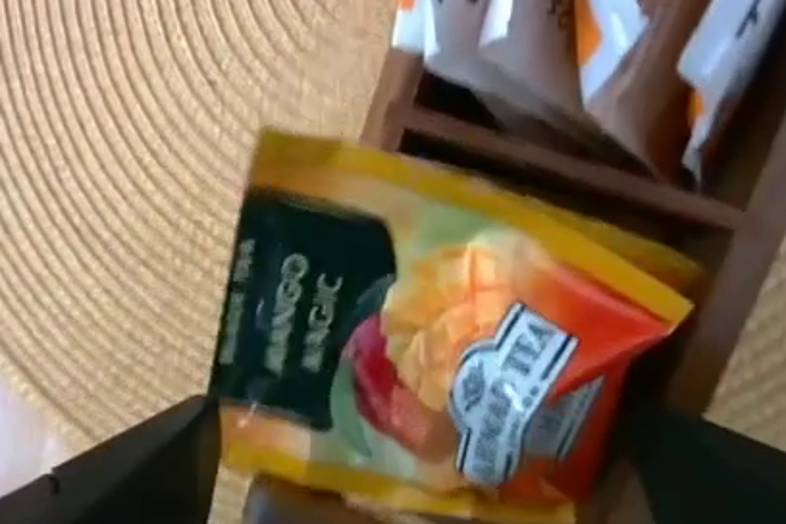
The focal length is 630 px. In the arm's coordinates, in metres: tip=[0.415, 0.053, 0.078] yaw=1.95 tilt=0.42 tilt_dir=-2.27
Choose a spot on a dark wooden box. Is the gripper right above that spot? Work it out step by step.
Dark wooden box: pixel (758, 197)
Going straight down, the gripper lands at: (434, 427)
Gap right in the image ~ 0.053 m
Gap up in the image ~ 0.039 m
Image right, in the arm's axes = (cos(yaw), sin(yaw)) = (cos(1.95), sin(1.95)) = (-0.370, 0.929)
Image up, in the arm's axes = (-sin(yaw), cos(yaw)) = (-0.929, -0.370)
Move = gap right * image right + gap up * image up = 0.053 * (-0.370, 0.929) + 0.039 * (-0.929, -0.370) = (-0.056, 0.035) m
New position = tip + move = (0.415, 0.053) + (-0.056, 0.035) = (0.359, 0.088) m
Length of the move = sqrt((-0.056)**2 + 0.035**2) = 0.066 m
Lined up (within 0.02 m)? 0.066 >= 0.02, so no
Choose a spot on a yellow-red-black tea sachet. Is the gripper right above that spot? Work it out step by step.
Yellow-red-black tea sachet: pixel (430, 353)
Going straight down, the gripper lands at: (434, 427)
Gap right in the image ~ 0.000 m
Gap up in the image ~ 0.014 m
Image right, in the arm's axes = (cos(yaw), sin(yaw)) = (cos(1.95), sin(1.95)) = (-0.370, 0.929)
Image up, in the arm's axes = (-sin(yaw), cos(yaw)) = (-0.929, -0.370)
Move = gap right * image right + gap up * image up = 0.000 * (-0.370, 0.929) + 0.014 * (-0.929, -0.370) = (-0.013, -0.005) m
New position = tip + move = (0.415, 0.053) + (-0.013, -0.005) = (0.402, 0.048) m
Length of the move = sqrt((-0.013)**2 + (-0.005)**2) = 0.014 m
Lined up (within 0.02 m)? 0.014 < 0.02, so yes
